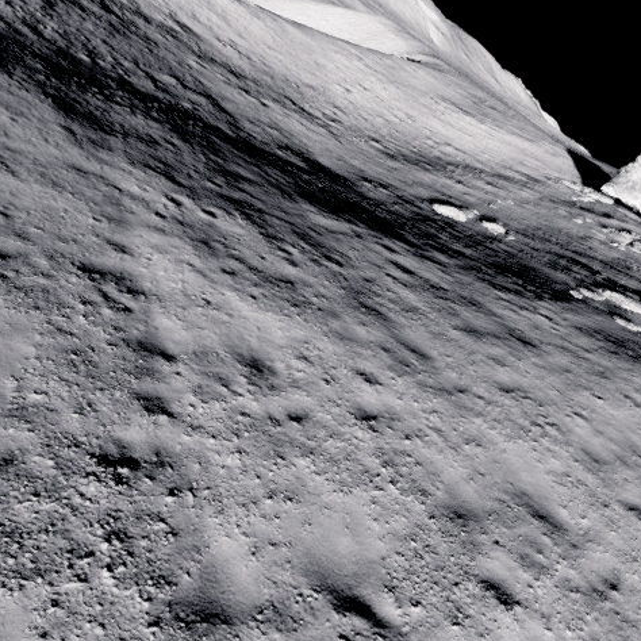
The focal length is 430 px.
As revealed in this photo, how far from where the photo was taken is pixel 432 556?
645 centimetres

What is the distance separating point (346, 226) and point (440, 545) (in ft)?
35.4

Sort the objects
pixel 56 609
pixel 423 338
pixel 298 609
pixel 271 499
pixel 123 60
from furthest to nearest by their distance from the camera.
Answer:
pixel 123 60 > pixel 423 338 > pixel 271 499 > pixel 298 609 > pixel 56 609

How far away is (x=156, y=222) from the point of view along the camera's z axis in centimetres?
1058

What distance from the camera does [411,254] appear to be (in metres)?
14.9

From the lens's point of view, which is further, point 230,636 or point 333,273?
point 333,273

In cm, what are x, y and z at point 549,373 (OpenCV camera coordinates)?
(610, 140, 1132)

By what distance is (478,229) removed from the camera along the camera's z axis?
2122cm

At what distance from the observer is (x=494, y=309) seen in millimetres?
13516

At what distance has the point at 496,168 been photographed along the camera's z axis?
35120 millimetres

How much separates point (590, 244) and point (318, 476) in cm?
2572

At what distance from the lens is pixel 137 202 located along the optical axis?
35.9ft

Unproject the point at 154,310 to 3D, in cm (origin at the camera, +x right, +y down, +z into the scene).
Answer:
(-312, -21, 830)

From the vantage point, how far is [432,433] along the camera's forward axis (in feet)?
27.3

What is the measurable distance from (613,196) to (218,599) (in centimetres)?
4109

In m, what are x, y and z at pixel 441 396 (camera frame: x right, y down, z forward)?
(2.61, 1.62, 9.23)

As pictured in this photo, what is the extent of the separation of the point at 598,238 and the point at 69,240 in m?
29.2

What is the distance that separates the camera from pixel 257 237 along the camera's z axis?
11889mm

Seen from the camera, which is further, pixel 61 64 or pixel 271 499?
pixel 61 64

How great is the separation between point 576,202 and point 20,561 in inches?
1537

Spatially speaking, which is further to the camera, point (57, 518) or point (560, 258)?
point (560, 258)

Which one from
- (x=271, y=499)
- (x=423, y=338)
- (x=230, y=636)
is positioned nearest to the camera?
(x=230, y=636)

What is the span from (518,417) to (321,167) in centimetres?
1546
